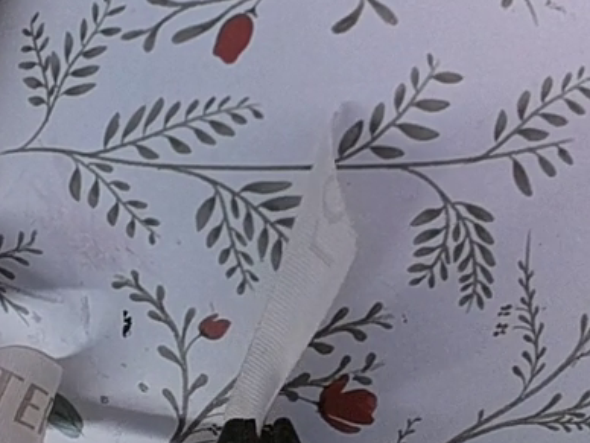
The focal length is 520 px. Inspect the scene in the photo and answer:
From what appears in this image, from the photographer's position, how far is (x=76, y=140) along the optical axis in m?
0.108

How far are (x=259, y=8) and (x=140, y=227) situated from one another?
53mm

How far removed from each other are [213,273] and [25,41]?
7.3 centimetres

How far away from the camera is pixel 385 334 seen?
0.332 feet

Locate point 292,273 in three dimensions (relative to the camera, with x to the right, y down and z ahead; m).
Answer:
(0.000, 0.010, 0.103)

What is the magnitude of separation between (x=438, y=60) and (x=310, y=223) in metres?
0.041

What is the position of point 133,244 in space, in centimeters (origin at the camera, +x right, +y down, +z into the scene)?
(-3.5, 0.5, 10.8)

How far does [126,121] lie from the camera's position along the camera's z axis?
10.6 centimetres

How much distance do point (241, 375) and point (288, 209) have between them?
0.119ft

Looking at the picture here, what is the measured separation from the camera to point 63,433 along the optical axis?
4.51 inches

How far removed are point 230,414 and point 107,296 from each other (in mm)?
38

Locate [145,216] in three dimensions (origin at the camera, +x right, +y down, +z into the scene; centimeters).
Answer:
(-3.2, -0.1, 10.7)

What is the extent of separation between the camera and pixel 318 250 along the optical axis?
101 millimetres

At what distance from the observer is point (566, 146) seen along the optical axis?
9.3cm

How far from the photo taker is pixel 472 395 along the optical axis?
0.099m

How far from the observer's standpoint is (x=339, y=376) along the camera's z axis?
103 millimetres

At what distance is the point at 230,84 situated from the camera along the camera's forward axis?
0.102 metres

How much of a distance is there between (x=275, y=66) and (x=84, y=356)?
0.258ft
